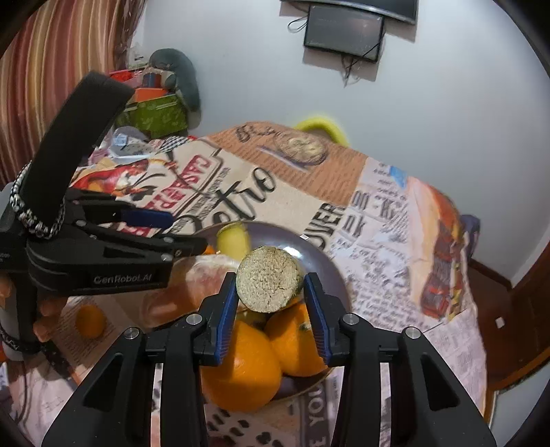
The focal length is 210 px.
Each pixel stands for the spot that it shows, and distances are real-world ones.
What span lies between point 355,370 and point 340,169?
43.8 centimetres

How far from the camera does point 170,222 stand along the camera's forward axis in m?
0.20

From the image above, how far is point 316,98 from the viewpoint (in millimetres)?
1013

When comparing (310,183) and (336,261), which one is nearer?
(336,261)

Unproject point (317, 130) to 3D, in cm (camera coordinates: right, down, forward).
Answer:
(27.5, -55.4, 109.7)

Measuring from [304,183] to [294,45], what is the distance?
40.88 inches

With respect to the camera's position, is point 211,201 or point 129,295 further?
point 211,201

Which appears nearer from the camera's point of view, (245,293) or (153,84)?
(245,293)

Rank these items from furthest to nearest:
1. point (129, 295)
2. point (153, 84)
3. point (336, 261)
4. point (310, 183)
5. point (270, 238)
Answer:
1. point (153, 84)
2. point (310, 183)
3. point (336, 261)
4. point (270, 238)
5. point (129, 295)

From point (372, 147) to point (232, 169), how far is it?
0.99 m

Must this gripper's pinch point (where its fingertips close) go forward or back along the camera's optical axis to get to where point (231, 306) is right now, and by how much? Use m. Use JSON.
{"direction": "back", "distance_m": 0.034}

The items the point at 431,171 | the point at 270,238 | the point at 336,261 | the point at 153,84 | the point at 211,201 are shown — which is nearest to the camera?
the point at 270,238

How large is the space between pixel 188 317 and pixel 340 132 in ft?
4.04

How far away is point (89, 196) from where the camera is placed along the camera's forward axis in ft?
0.42

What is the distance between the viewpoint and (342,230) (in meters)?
0.30

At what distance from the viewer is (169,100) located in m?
1.15

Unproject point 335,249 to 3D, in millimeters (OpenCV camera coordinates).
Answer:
(91, 30, 281)

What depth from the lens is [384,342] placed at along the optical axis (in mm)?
63

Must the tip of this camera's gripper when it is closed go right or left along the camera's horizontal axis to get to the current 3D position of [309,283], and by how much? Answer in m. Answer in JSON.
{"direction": "right", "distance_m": 0.020}

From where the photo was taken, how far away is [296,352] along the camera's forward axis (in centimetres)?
13.2

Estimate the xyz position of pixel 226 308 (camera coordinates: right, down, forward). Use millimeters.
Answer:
(-19, 35, 87)

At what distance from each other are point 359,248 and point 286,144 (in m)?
0.29

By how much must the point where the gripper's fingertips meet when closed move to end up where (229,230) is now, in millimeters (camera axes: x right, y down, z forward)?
(-41, -34, 82)

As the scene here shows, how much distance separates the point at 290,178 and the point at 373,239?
0.19 metres

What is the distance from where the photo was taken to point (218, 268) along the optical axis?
0.16 m

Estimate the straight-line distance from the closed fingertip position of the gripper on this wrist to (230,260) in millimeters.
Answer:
50

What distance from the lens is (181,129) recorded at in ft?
4.58
